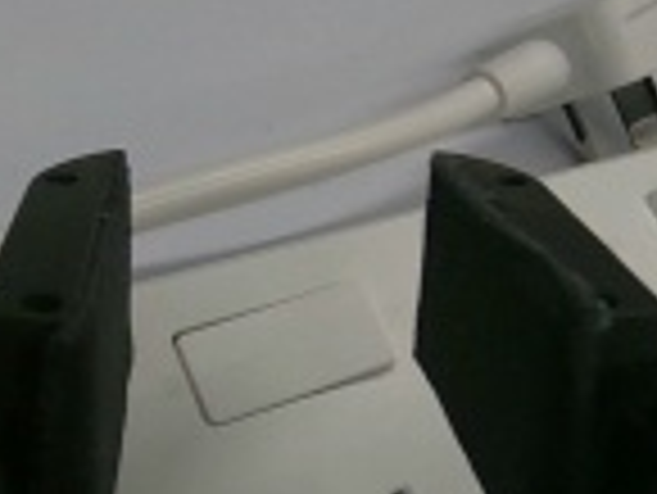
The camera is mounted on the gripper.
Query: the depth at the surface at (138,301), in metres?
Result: 0.132
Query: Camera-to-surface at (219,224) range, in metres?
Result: 0.171
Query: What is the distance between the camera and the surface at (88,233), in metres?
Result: 0.086
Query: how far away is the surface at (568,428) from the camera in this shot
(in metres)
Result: 0.080
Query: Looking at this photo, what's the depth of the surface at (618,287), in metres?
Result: 0.081
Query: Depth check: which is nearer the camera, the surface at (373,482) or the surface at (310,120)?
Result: surface at (373,482)
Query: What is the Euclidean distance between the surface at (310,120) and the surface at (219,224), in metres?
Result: 0.031
